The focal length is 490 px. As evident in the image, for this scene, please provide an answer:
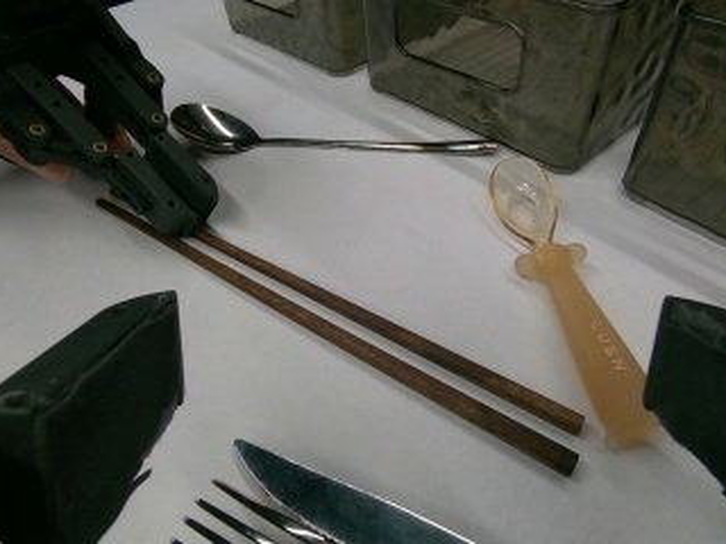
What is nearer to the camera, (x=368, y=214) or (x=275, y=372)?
(x=275, y=372)

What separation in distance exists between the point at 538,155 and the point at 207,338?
17.5 centimetres

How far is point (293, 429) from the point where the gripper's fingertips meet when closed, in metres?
0.074

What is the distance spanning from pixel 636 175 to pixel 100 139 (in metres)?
0.229

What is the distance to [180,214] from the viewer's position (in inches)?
8.53

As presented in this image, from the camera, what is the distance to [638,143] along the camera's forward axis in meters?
0.206

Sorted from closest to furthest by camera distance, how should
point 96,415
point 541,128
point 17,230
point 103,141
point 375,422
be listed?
1. point 96,415
2. point 375,422
3. point 103,141
4. point 541,128
5. point 17,230

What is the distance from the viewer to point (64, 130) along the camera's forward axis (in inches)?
7.96

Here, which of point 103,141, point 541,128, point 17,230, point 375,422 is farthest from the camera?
point 17,230

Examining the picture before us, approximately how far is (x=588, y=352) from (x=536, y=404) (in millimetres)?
23

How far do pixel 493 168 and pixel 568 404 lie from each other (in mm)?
129

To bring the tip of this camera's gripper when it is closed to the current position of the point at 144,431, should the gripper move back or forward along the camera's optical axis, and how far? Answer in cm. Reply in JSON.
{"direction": "back", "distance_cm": 3.7}

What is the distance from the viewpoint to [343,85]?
1.065ft

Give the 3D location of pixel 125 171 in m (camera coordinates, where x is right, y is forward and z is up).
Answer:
(-0.102, 0.211, 0.043)

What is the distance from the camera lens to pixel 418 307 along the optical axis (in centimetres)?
19.1

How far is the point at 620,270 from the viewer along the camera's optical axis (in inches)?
7.63

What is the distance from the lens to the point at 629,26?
195 millimetres

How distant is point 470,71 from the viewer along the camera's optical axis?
0.807 feet

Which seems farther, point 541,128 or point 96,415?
point 541,128

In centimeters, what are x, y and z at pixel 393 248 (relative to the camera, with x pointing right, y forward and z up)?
(1.3, 21.5, 1.0)

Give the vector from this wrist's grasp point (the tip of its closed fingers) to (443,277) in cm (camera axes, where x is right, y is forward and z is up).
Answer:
(2.4, 8.8, 0.4)

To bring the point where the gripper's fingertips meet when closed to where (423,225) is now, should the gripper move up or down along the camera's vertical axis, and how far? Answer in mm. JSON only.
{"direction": "up", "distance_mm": 27}

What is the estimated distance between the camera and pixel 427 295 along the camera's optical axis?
195 millimetres

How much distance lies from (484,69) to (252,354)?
0.567 feet

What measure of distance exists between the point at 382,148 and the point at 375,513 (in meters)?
0.188

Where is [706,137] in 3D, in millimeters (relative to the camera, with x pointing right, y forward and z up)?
(127, 181, 50)

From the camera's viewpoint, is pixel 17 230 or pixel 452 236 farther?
pixel 17 230
